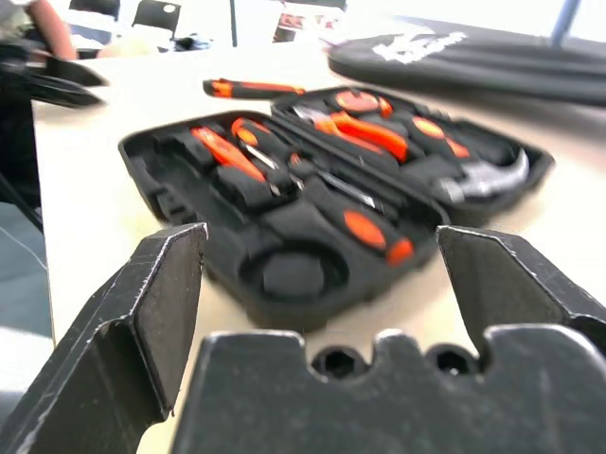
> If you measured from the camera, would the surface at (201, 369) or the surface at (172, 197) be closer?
the surface at (201, 369)
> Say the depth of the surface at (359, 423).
around 1.6 inches
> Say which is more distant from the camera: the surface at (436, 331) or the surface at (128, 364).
the surface at (436, 331)
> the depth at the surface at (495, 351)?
around 2.0 inches
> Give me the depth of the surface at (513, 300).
around 2.8 inches
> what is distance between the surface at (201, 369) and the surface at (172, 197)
around 8.2 inches
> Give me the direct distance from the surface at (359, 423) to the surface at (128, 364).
around 1.6 inches
